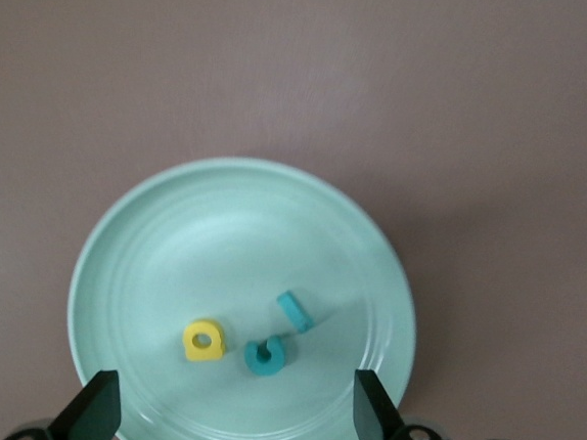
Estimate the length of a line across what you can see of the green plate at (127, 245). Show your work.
Real size ≈ 19.6 cm
Edges: (68, 314), (413, 314)
Size in pixels = 413 - 68 = 345 px
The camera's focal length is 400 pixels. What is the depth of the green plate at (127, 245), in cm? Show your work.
Depth = focal length × real size / size in pixels = 400 × 19.6 / 345 = 22.7 cm
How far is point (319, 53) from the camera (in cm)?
22.5
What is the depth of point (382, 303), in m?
0.226
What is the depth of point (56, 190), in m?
0.251
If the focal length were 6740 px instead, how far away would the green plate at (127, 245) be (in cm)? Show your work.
Depth = focal length × real size / size in pixels = 6740 × 19.6 / 345 = 382.9 cm
